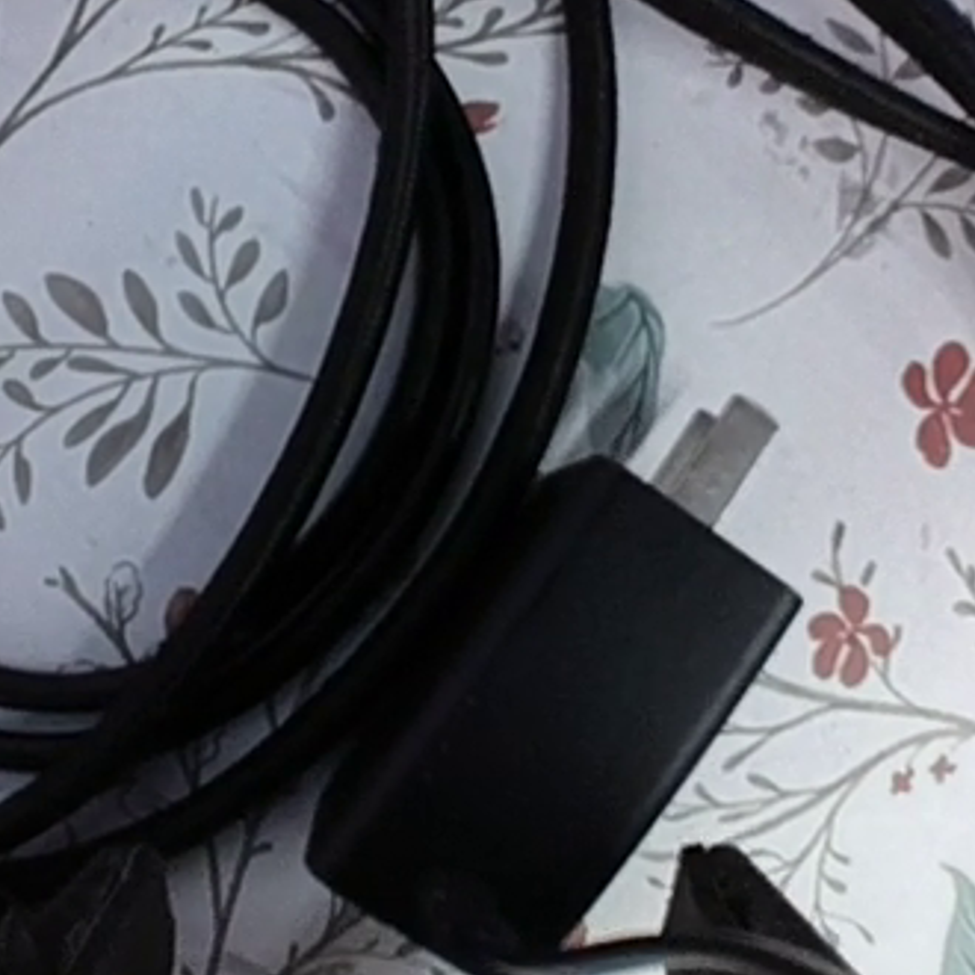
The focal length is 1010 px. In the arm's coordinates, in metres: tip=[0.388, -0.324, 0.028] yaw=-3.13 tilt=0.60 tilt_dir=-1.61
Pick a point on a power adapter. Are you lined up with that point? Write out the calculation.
Power adapter: pixel (480, 819)
Spot straight below the gripper: (420, 895)
Offset right in the image: about 0.006 m
Offset up in the image: about 0.009 m
Image right, in the arm's axes = (cos(yaw), sin(yaw)) = (cos(-3.13), sin(-3.13)) = (-1.000, -0.012)
Image up, in the arm's axes = (-sin(yaw), cos(yaw)) = (0.012, -1.000)
Move = offset right * image right + offset up * image up = 0.006 * (-1.000, -0.012) + 0.009 * (0.012, -1.000) = (-0.006, -0.009) m
New position = tip + move = (0.388, -0.324) + (-0.006, -0.009) = (0.382, -0.333) m
Length of the move = sqrt((-0.006)^2 + (-0.009)^2) = 0.011 m
Lined up (within 0.02 m)? 0.011 < 0.02, so yes
